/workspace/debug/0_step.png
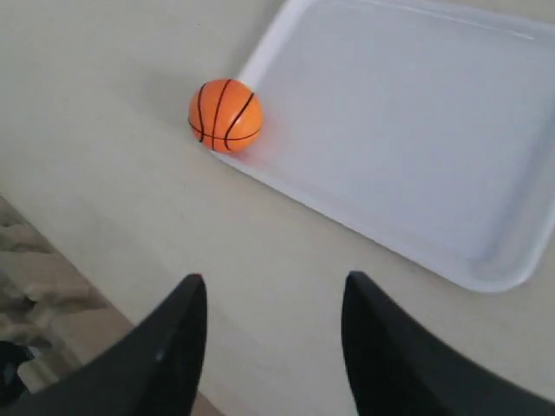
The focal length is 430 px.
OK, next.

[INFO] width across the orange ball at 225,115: 0.057 meters
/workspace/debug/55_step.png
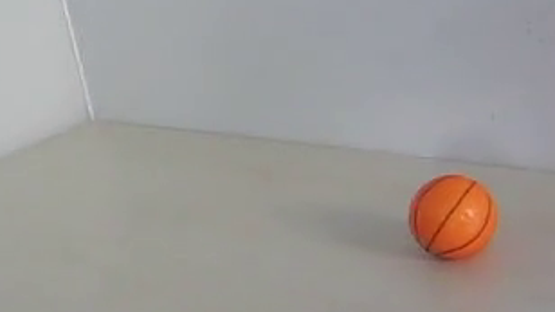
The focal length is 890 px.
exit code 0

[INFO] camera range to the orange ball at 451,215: 0.594 meters
